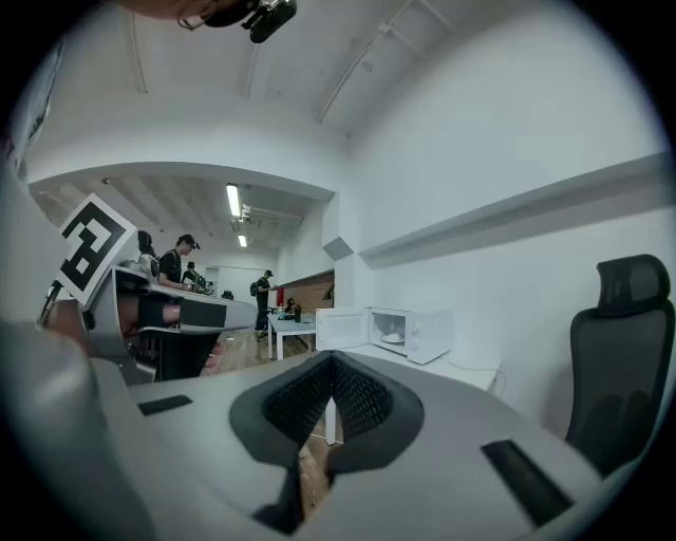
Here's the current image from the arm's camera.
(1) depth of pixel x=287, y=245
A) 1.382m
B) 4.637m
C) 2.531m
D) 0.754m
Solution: B
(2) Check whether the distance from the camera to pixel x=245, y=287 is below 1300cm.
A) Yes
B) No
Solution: A
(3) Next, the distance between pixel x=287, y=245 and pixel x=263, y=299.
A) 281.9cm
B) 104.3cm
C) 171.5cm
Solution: C
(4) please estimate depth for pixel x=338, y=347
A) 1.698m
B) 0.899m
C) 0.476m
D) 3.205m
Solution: B
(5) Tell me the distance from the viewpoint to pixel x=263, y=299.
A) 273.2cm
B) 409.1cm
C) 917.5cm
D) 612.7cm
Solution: B
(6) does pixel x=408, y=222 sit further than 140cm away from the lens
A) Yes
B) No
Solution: B
